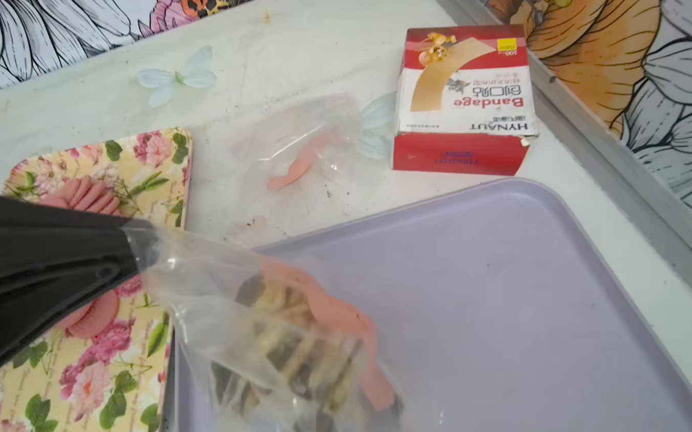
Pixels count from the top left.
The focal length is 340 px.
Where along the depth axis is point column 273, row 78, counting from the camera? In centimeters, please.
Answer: 40.7 centimeters
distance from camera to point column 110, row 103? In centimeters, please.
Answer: 40.9 centimeters
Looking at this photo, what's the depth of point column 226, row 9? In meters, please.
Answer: 0.495 meters
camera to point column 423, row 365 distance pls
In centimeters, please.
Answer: 23.2 centimeters
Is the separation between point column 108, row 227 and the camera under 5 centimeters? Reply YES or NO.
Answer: NO
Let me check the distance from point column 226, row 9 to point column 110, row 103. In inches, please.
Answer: 8.2 inches
